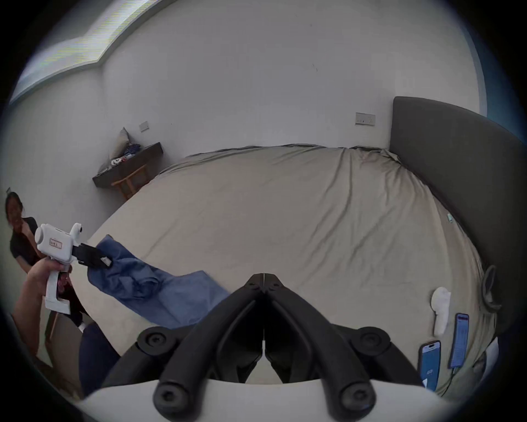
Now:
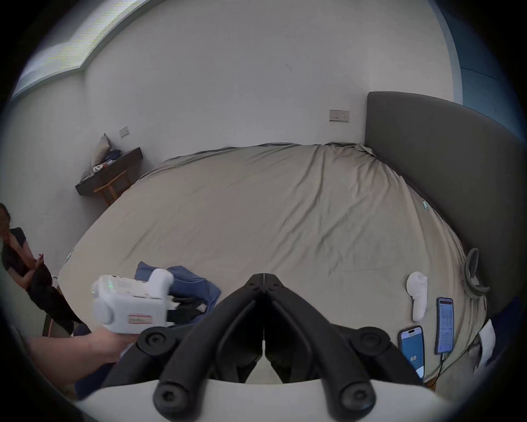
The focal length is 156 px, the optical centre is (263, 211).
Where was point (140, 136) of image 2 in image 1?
[160, 131]
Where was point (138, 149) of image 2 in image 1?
[158, 144]
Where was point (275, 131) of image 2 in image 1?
[301, 132]
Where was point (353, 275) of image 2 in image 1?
[383, 289]
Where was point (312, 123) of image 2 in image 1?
[338, 126]
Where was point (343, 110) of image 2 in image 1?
[369, 113]
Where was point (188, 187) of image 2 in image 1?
[211, 186]
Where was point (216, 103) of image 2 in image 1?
[241, 101]
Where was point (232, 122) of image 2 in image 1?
[257, 121]
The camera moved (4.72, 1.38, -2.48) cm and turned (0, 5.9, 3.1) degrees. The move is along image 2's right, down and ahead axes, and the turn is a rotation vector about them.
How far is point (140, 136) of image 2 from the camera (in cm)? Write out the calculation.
Same point in image 1: (160, 131)
Lens distortion: too large to triangulate
Depth by eye ≈ 119.9 cm
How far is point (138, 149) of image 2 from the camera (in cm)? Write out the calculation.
Same point in image 1: (158, 144)
Lens distortion: too large to triangulate
Depth by eye ≈ 127.2 cm
